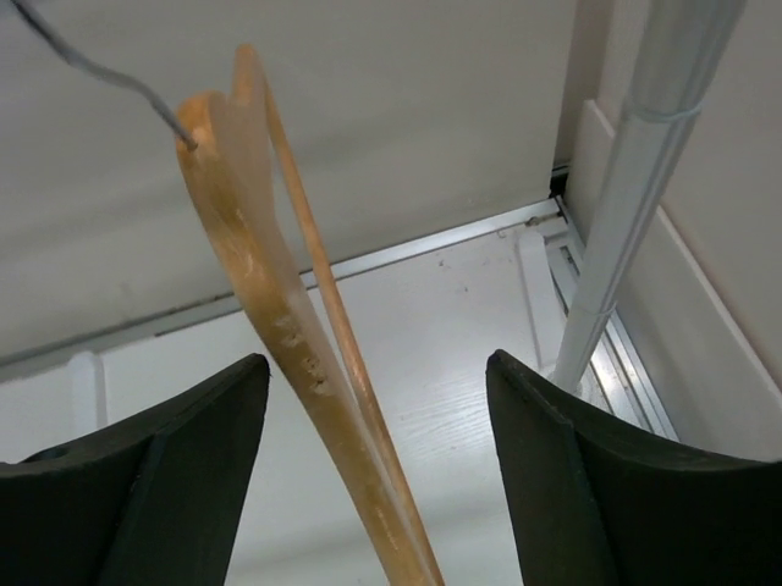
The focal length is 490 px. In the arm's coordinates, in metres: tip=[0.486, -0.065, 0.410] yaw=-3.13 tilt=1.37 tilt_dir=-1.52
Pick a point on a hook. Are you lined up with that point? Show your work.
Hook: pixel (77, 64)
Going straight down, the gripper lands at: (458, 493)
Error right in the picture ~ -0.231 m
Error up in the picture ~ 0.256 m
Picture right, in the arm's axes = (cos(yaw), sin(yaw)) = (cos(-3.13), sin(-3.13)) = (-1.000, -0.012)
Picture up, in the arm's axes = (-sin(yaw), cos(yaw)) = (0.012, -1.000)
Move = error right * picture right + error up * picture up = -0.231 * (-1.000, -0.012) + 0.256 * (0.012, -1.000) = (0.234, -0.253) m
Goal = tip + move = (0.486, -0.065) + (0.234, -0.253) = (0.720, -0.318) m
Distance to move = sqrt(0.234**2 + (-0.253)**2) = 0.345 m
Lined up (within 0.02 m)? 0.345 >= 0.02, so no
